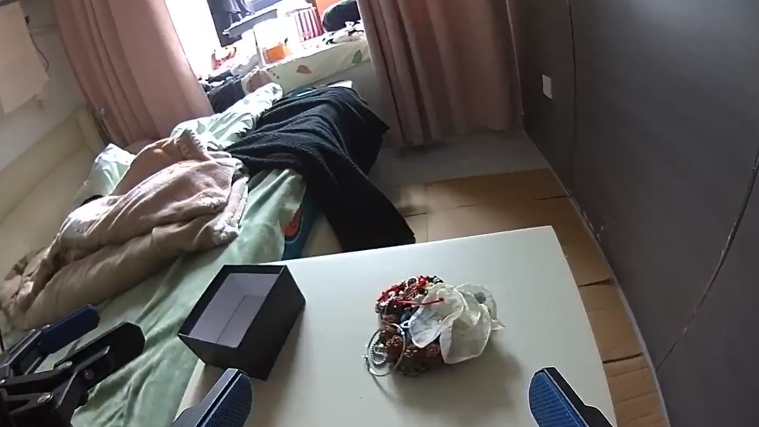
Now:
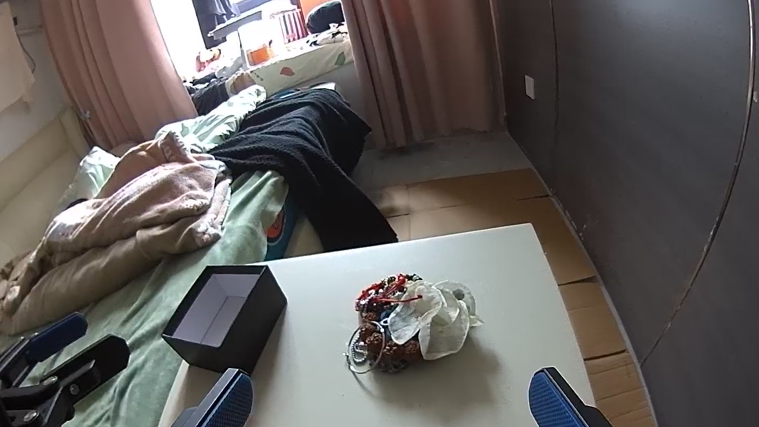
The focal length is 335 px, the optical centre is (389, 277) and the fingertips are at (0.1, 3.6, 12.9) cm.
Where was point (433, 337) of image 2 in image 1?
[455, 341]
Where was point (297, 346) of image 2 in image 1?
[316, 347]
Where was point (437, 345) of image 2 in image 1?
[459, 348]
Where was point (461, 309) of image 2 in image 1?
[483, 313]
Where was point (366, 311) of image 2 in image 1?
[386, 313]
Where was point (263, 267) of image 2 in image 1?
[281, 266]
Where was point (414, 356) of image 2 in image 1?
[435, 359]
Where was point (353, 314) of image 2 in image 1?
[373, 315]
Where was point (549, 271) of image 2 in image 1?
[570, 273]
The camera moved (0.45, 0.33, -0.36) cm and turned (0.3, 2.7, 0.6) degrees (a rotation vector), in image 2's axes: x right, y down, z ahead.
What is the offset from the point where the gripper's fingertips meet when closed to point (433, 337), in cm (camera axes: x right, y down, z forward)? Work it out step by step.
In image 1: (455, 341)
Lens distortion: small
With the camera's turn undone = (455, 341) rotated by (-0.3, -2.7, -0.6) degrees = (439, 342)
Disparity in x = 439 - 433 = 6 px, too small to triangulate
Estimated depth ≈ 27.1 cm
Right of the camera ≈ 3.7 cm
Down from the camera ≈ 5.0 cm
Offset = (right, down, depth) - fingertips = (3.7, 5.0, 27.1) - (0.1, 3.6, 12.9) = (3.6, 1.4, 14.2) cm
Between the fingers? no
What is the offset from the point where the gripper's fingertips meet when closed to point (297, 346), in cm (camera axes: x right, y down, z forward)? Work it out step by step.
In image 1: (316, 347)
Lens distortion: small
With the camera's turn undone = (316, 347) rotated by (-0.3, -2.7, -0.6) degrees = (300, 351)
Disparity in y = 351 - 346 = 5 px, too small to triangulate
Estimated depth ≈ 33.9 cm
Right of the camera ≈ -9.7 cm
Down from the camera ≈ 7.4 cm
Offset = (right, down, depth) - fingertips = (-9.7, 7.4, 33.9) - (0.1, 3.6, 12.9) = (-9.8, 3.8, 21.0) cm
Between the fingers? no
